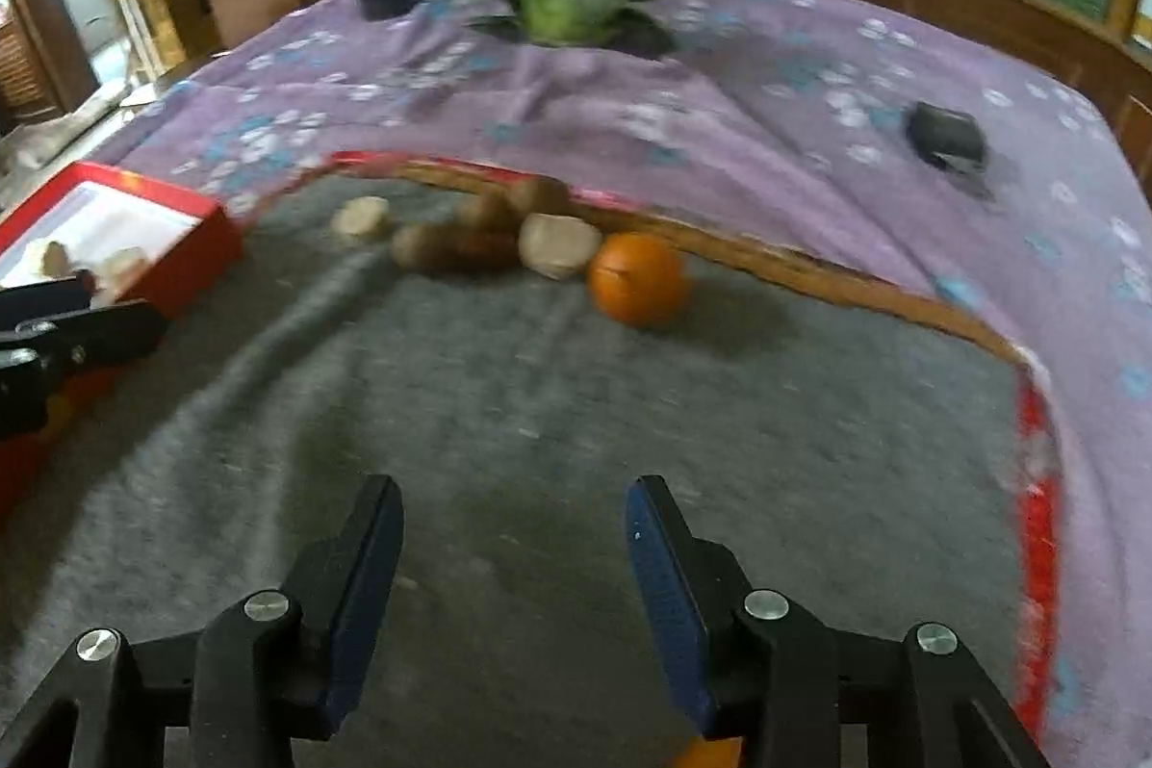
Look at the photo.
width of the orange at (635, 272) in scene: 3.6 centimeters
